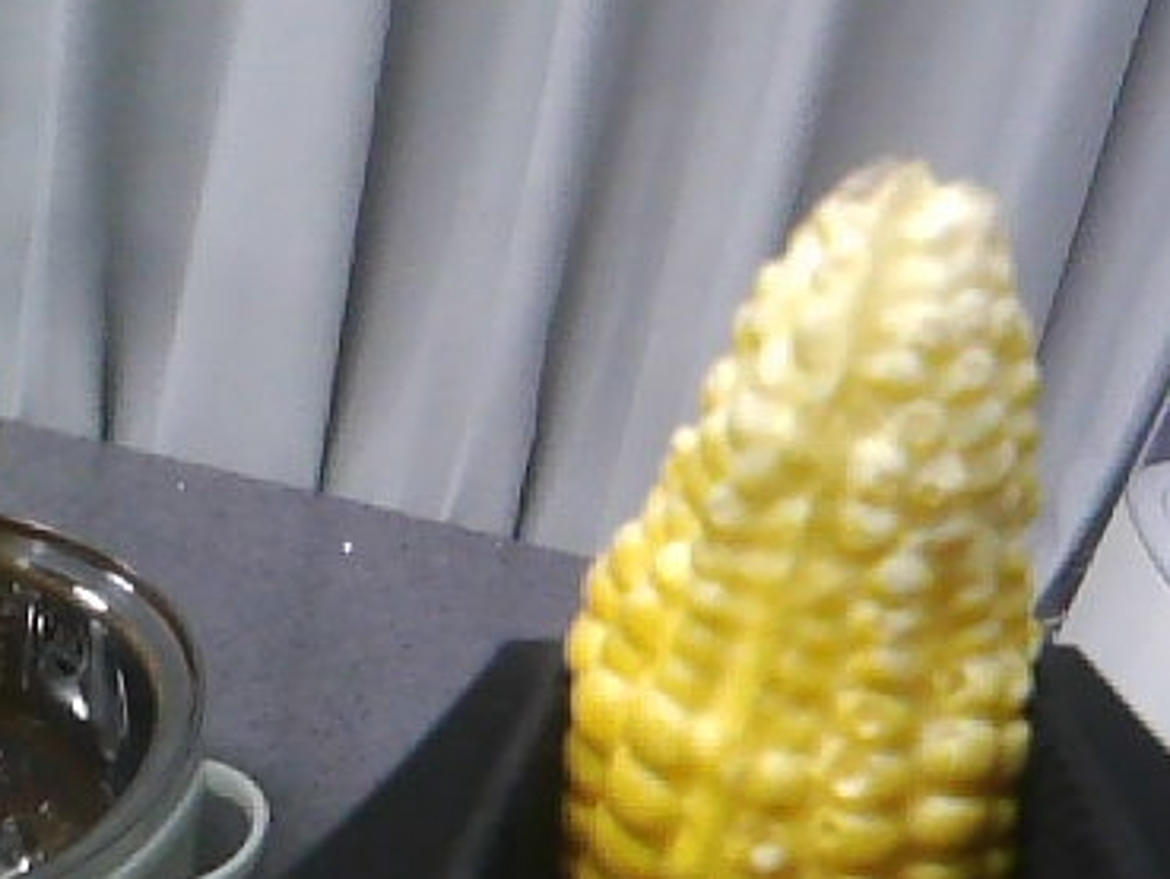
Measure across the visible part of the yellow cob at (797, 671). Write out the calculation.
Real span ≈ 3.2 cm
Edge pixels: (572, 663), (1029, 681)
Span in pixels = sqrt((1029 - 572)^2 + (681 - 663)^2) = 457 px
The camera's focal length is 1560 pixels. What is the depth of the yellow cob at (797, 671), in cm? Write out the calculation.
Distance = focal length * real span / span in pixels = 1560 * 3.2 / 457 = 10.9 cm
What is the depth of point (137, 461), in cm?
95.4
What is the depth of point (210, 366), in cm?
93.7
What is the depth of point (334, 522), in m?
0.949
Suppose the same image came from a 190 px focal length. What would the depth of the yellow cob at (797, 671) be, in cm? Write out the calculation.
Distance = focal length * real span / span in pixels = 190 * 3.2 / 457 = 1.3 cm
